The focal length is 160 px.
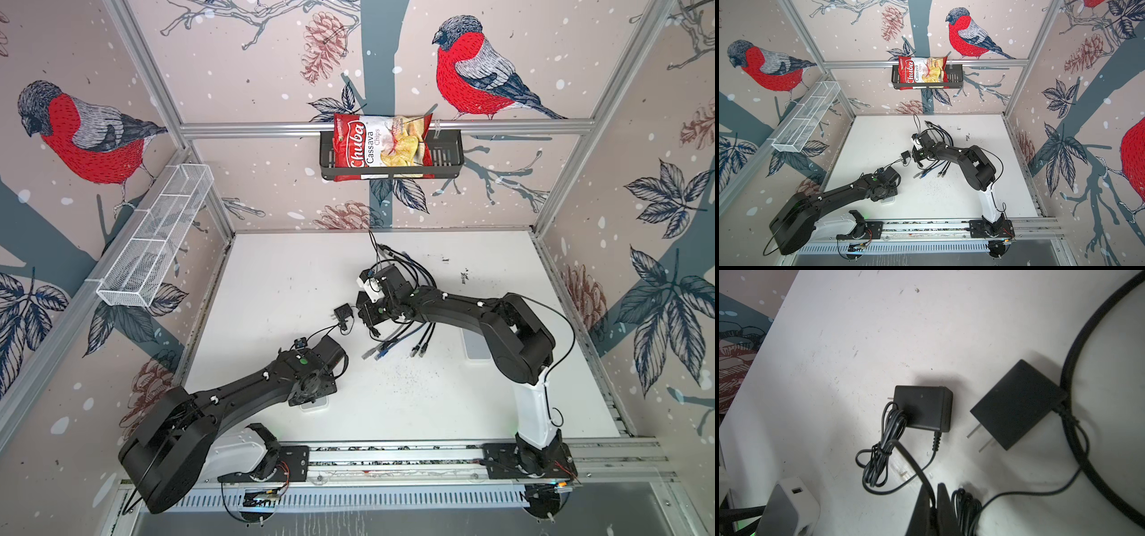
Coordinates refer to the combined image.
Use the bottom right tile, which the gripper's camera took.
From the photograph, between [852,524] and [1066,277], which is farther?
[852,524]

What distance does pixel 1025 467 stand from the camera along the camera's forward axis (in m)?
0.114

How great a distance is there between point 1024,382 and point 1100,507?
0.086 metres

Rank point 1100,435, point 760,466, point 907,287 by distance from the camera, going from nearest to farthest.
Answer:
point 1100,435 < point 907,287 < point 760,466

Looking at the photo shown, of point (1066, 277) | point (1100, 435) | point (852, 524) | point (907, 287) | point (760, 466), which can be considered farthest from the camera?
point (760, 466)

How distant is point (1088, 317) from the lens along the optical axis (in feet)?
0.370

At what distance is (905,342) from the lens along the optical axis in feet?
0.587

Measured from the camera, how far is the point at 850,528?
0.556ft

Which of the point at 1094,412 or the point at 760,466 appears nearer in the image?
the point at 1094,412

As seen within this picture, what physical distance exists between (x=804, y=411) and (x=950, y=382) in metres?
0.232

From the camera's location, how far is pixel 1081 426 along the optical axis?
98 mm

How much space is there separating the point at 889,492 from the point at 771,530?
0.167 meters

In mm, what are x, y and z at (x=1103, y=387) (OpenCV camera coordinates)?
(116, -10, 103)

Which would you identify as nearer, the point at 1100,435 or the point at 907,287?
the point at 1100,435

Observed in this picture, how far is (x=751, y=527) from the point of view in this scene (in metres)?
0.203

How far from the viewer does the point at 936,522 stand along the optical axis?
7.3 centimetres

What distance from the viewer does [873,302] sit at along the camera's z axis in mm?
213

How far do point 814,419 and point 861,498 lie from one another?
13.1 cm

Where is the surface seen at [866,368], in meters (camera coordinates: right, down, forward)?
(-0.084, -0.041, 0.198)

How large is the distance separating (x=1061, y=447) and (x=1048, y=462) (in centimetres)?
1.3

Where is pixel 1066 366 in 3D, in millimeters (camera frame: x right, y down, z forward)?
(93, -24, 106)

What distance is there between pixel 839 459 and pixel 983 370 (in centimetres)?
19.0

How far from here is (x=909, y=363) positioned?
0.565ft
